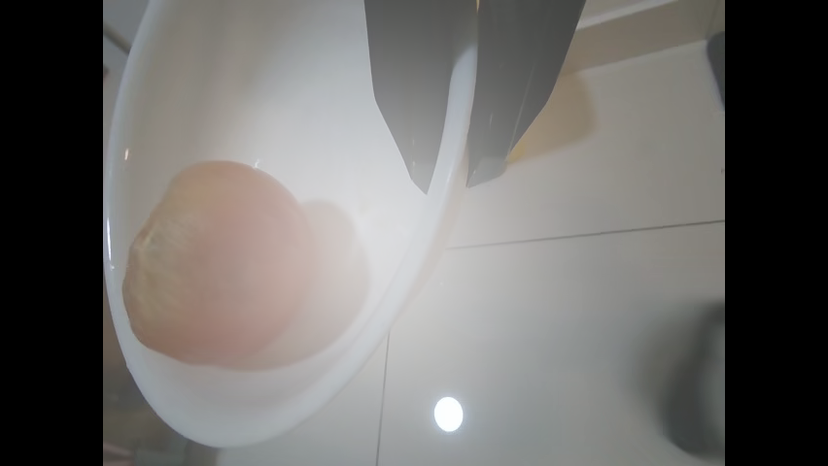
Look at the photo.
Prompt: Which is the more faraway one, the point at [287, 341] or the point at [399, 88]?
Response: The point at [287, 341]

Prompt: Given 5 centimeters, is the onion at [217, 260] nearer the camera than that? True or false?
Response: False

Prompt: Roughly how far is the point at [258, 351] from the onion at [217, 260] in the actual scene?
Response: 3.3 centimeters

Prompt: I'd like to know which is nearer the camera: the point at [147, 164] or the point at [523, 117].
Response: The point at [523, 117]

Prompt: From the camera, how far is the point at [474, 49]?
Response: 6.5 centimeters

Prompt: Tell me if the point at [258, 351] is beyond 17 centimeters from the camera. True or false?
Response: False

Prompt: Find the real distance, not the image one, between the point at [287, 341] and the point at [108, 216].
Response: 10.3 centimeters

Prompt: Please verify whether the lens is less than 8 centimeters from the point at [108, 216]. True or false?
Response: False

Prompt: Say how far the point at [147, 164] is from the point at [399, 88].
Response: 15.2 centimeters

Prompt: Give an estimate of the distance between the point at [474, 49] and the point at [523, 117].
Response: 1.6 centimeters

